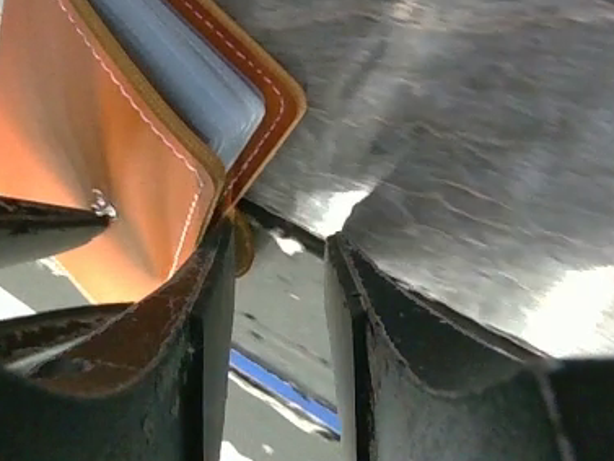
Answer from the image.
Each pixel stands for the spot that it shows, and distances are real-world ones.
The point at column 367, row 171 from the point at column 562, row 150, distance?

1.6 in

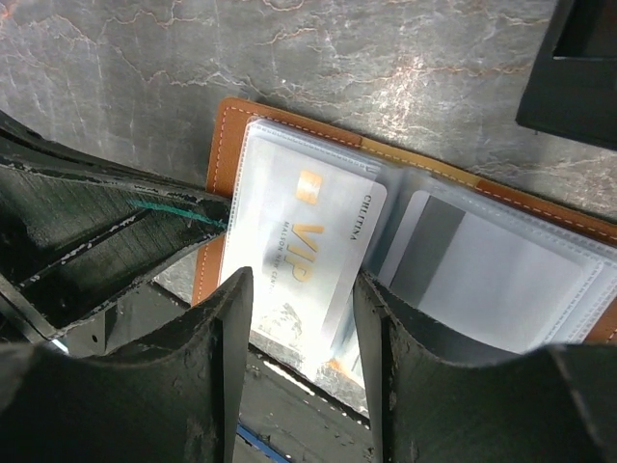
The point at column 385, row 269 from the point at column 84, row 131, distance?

7.6 in

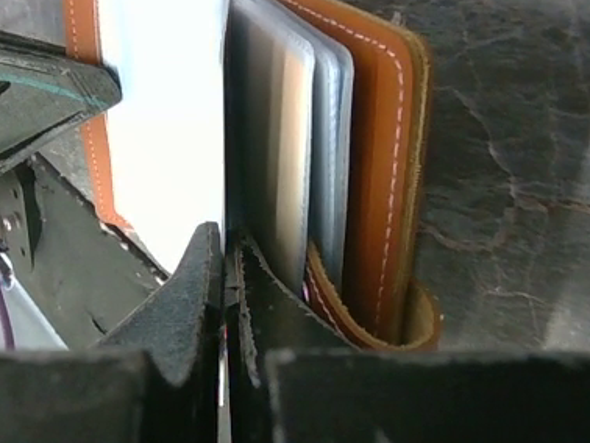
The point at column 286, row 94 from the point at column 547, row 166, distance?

1.9 in

